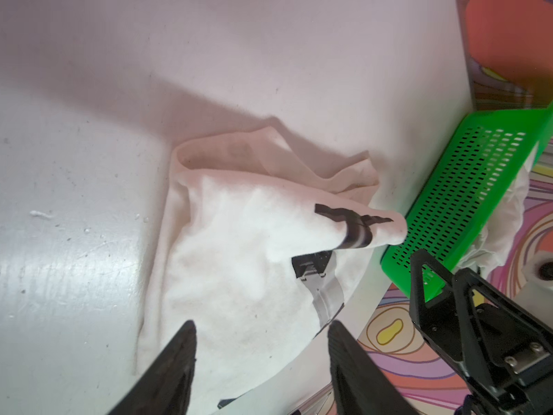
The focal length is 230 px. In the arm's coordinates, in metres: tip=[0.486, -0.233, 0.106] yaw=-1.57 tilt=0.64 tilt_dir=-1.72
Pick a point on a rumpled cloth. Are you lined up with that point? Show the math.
Rumpled cloth: at (234, 251)
Going straight down, the gripper lands at: (195, 246)
Gap right in the image ≈ 0.025 m
Gap up in the image ≈ -0.015 m
Image right, in the arm's axes = (cos(yaw), sin(yaw)) = (cos(-1.57), sin(-1.57)) = (0.001, -1.000)
Image up, in the arm's axes = (-sin(yaw), cos(yaw)) = (1.000, 0.001)
Move = gap right × image right + gap up × image up = 0.025 × (0.001, -1.000) + (-0.015) × (1.000, 0.001) = (-0.015, -0.025) m
Goal = tip + move = (0.486, -0.233) + (-0.015, -0.025) = (0.471, -0.258) m
Distance to move = √((-0.015)² + (-0.025)²) = 0.029 m
Lined up (within 0.02 m)? 0.029 ≥ 0.02, so no
